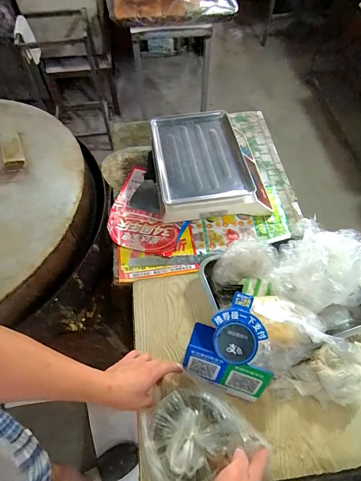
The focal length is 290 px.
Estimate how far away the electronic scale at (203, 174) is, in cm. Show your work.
Opposite edges: (151, 120), (270, 215)
True size ≈ 44.9 cm
Size in the image = √((270 - 151)² + (215 - 120)²) = 152 px
Distance from the camera = focal length × true size / size in the image = 290 × 44.9 / 152 = 85.7 cm
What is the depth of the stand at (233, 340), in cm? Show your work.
Opposite edges: (238, 292), (238, 397)
True size ≈ 20.5 cm
Size in the image = 397 - 292 = 105 px
Distance from the camera = focal length × true size / size in the image = 290 × 20.5 / 105 = 56.6 cm
